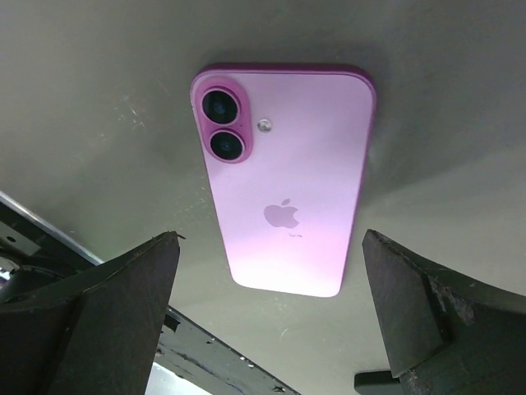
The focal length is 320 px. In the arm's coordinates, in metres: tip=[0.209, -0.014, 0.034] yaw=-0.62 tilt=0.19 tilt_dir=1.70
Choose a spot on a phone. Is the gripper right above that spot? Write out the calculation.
Phone: pixel (283, 129)
Spot straight below the gripper: (274, 211)
Offset right in the picture: about 0.004 m
Offset up in the picture: about 0.048 m
Picture right, in the arm's axes = (cos(yaw), sin(yaw)) = (cos(-0.62), sin(-0.62)) = (0.814, -0.581)
Picture up, in the arm's axes = (-sin(yaw), cos(yaw)) = (0.581, 0.814)
Move = offset right * picture right + offset up * picture up = 0.004 * (0.814, -0.581) + 0.048 * (0.581, 0.814) = (0.031, 0.037) m
Goal = tip + move = (0.209, -0.014) + (0.031, 0.037) = (0.240, 0.023) m
Length of the move = sqrt(0.031^2 + 0.037^2) = 0.048 m
Lined up (within 0.02 m)? 0.048 >= 0.02, so no
